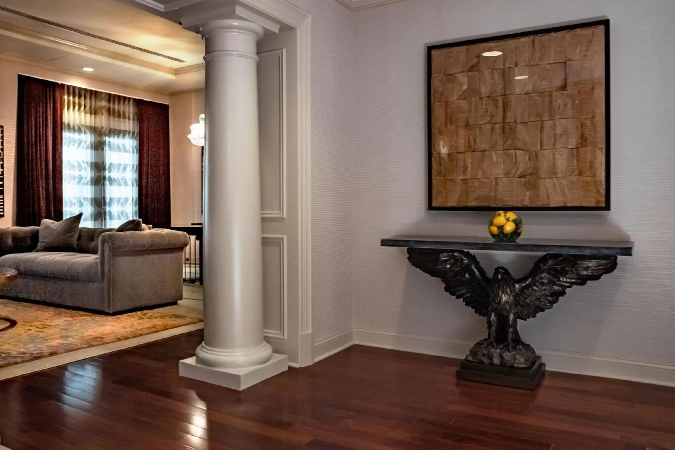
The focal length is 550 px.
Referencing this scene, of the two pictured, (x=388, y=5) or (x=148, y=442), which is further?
(x=388, y=5)

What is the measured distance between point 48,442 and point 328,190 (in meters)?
2.24

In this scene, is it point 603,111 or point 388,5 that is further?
point 388,5

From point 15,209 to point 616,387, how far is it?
6.93 metres

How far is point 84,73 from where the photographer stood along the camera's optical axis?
7.60 m

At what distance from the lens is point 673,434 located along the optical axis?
8.11 feet

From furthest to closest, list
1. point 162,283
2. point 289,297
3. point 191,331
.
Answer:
point 162,283 > point 191,331 > point 289,297

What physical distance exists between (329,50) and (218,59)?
94cm

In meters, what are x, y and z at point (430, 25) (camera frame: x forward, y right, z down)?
(3.88, 0.65, -1.40)

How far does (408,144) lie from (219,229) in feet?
4.98

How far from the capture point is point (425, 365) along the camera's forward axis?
3578mm

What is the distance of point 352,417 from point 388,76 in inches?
96.3

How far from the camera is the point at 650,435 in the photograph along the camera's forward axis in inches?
96.8

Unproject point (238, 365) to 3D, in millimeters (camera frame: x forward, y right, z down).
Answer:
(3225, -575, 821)

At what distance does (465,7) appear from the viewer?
3.76 m

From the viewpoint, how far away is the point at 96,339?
4.20 metres

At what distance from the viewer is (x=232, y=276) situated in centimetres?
327

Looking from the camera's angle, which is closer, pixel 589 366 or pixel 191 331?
pixel 589 366

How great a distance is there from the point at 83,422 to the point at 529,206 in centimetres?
278

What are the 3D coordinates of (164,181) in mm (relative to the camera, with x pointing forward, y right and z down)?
(8797, -2748, -689)

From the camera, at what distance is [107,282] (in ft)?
16.8

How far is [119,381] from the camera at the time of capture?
3.23 metres

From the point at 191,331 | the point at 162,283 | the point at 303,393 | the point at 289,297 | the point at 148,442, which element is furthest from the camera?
the point at 162,283
